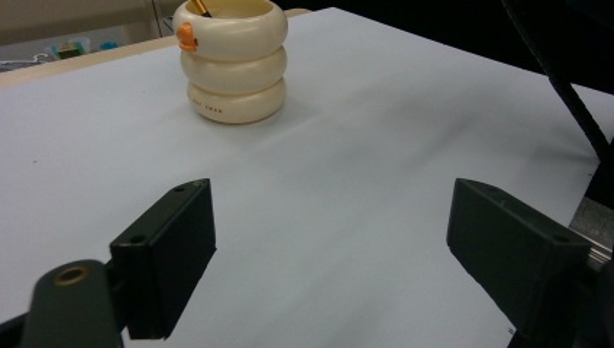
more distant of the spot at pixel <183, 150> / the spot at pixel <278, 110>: spot at pixel <278, 110>
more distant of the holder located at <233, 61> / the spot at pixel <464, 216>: holder located at <233, 61>
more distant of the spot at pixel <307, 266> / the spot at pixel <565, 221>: spot at pixel <565, 221>
